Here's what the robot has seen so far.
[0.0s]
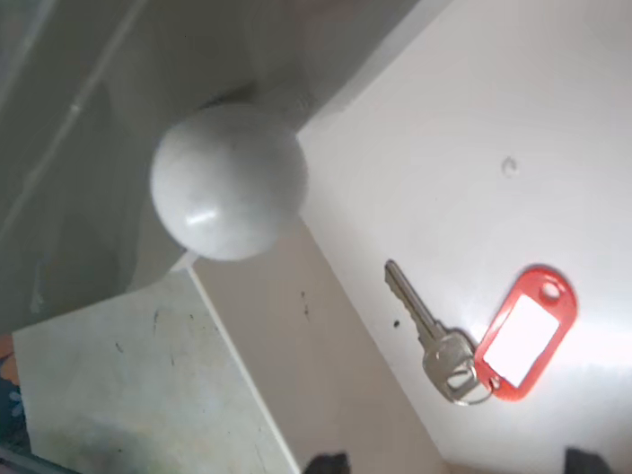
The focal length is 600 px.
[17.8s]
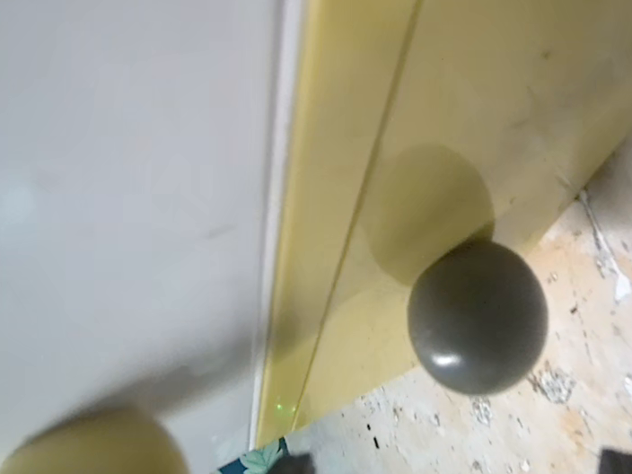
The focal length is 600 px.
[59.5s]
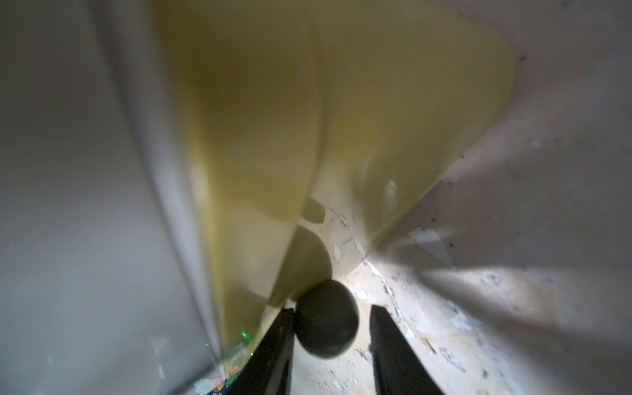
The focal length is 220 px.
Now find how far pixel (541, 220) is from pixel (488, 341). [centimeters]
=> 4.9 cm.
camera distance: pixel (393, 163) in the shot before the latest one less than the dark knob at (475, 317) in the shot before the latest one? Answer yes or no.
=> Yes.
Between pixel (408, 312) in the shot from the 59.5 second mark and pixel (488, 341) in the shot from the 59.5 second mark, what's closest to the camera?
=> Pixel (488, 341) in the shot from the 59.5 second mark.
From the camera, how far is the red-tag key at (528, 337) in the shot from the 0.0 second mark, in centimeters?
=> 19.7 cm.
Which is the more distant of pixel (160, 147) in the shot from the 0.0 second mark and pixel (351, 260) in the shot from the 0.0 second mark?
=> Pixel (351, 260) in the shot from the 0.0 second mark.
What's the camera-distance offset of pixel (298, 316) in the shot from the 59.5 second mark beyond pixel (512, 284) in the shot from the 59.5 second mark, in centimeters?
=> 2.7 cm.
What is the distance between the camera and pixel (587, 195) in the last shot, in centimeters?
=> 5.2 cm.
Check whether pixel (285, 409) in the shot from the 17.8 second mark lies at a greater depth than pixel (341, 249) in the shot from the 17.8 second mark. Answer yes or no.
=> Yes.
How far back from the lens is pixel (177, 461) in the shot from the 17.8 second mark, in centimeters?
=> 10.9 cm.
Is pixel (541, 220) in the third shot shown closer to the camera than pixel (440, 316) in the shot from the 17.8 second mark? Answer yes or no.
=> Yes.
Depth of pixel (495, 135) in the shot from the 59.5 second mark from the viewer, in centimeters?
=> 6.3 cm.
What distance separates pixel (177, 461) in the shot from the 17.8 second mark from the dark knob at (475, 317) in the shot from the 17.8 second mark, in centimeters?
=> 5.5 cm.
